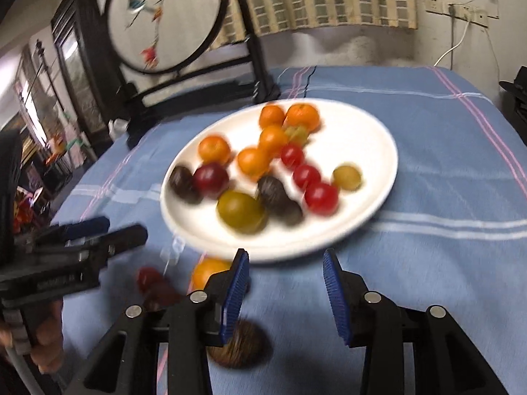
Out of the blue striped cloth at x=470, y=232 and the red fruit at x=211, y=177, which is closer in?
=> The blue striped cloth.
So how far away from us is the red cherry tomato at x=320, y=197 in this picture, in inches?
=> 7.1 inches.
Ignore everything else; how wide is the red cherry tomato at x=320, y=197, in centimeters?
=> 2.8 centimeters.
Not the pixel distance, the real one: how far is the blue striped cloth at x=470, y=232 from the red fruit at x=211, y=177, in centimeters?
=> 25.4 centimeters.
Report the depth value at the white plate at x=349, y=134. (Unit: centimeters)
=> 26.4 centimeters.
